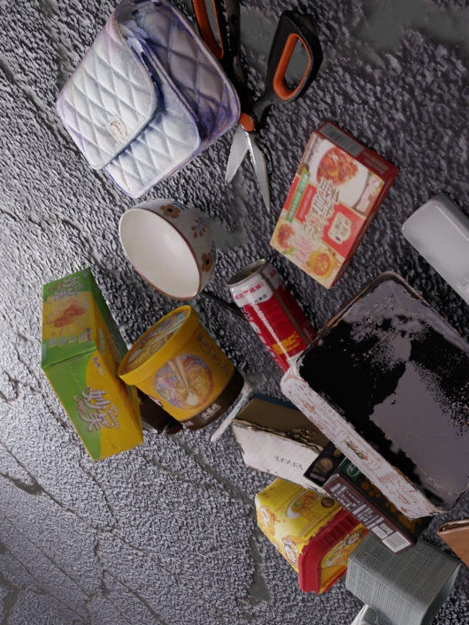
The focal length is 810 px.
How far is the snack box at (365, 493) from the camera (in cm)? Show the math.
Edge pixels: (314, 461), (418, 540)
Actual size parallel to the image plane ≈ 13.6 cm
Size in the image = √((418 − 314)² + (540 − 461)²) = 131 px
Depth = focal length × actual size ÷ size in the image = 810 × 13.6 ÷ 131 = 84.1 cm
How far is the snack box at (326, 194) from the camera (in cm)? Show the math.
Edge pixels: (361, 143), (296, 265)
Actual size parallel to the image plane ≈ 12.3 cm
Size in the image = √((361 − 296)² + (265 − 143)²) = 138 px
Depth = focal length × actual size ÷ size in the image = 810 × 12.3 ÷ 138 = 72.2 cm
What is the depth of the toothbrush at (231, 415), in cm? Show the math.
Edge pixels: (251, 384), (213, 442)
Actual size parallel to the image plane ≈ 9.1 cm
Size in the image = √((251 − 213)² + (442 − 384)²) = 69 px
Depth = focal length × actual size ÷ size in the image = 810 × 9.1 ÷ 69 = 106.8 cm
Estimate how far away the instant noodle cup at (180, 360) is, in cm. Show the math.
Edge pixels: (145, 331), (225, 411)
Actual size parallel to the image plane ≈ 13.6 cm
Size in the image = √((225 − 145)² + (411 − 331)²) = 113 px
Depth = focal length × actual size ÷ size in the image = 810 × 13.6 ÷ 113 = 97.5 cm
